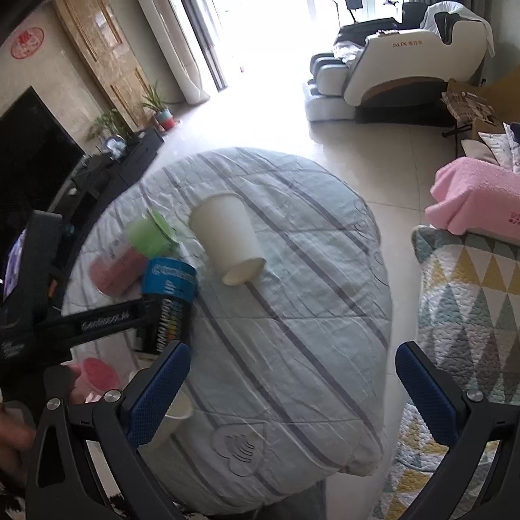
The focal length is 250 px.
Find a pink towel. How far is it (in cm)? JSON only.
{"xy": [476, 194], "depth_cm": 46.1}
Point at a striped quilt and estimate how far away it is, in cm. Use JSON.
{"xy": [285, 381], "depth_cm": 22.7}
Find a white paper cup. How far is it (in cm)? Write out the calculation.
Position in the image: (221, 224)
Opposite edges: (204, 248), (252, 229)
Apparent size = sqrt((252 - 204)^2 + (248 - 229)^2) = 52 px
Real size: about 5.6 cm
Depth = focal length * real size / apparent size = 250 * 5.6 / 52 = 26.9 cm
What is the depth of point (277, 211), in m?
0.309
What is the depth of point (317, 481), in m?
0.190
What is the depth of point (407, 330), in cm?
86.3
